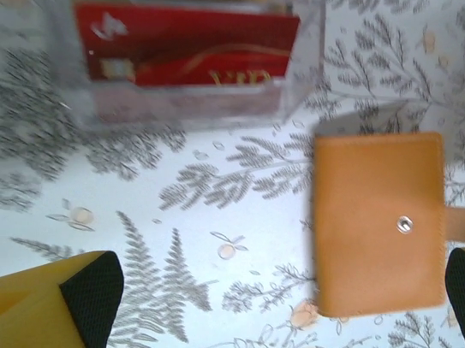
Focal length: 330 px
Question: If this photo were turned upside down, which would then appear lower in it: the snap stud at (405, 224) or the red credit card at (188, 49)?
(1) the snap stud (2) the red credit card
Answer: (2) the red credit card

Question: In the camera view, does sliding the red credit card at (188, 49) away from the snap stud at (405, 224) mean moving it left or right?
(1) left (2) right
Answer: (1) left

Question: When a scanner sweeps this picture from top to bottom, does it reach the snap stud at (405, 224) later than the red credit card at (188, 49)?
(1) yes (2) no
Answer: (1) yes

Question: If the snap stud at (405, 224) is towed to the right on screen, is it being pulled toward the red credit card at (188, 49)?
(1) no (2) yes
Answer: (1) no

